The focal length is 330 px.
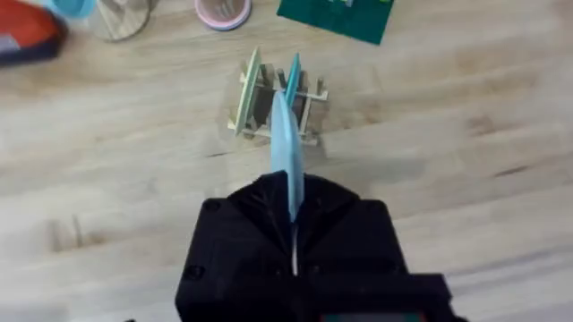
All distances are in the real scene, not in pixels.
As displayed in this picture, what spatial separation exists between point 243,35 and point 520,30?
1.344 feet

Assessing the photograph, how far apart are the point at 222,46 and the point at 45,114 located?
0.278 metres

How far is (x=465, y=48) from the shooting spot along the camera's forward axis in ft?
1.576

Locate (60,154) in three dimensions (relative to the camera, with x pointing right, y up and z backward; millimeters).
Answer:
(-332, 3, -471)

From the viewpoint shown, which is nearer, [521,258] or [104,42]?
[521,258]

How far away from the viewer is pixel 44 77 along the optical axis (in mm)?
488

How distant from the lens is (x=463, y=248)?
1.437 feet

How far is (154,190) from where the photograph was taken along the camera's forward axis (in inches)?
18.15

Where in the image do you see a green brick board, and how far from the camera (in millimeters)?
(336, 13), 489 millimeters

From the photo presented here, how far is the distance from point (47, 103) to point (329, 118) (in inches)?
16.34

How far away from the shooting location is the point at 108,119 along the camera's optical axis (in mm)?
477

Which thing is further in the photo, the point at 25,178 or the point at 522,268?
the point at 25,178

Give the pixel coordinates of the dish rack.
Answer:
(253,101)

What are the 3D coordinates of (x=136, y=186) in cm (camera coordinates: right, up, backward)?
(-21.7, -4.3, -46.2)

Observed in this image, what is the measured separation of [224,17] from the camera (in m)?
0.467

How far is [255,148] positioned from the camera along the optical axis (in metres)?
0.466

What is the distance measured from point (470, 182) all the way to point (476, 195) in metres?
0.020

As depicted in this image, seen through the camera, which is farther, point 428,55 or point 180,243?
point 428,55

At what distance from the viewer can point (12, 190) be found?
46.6cm
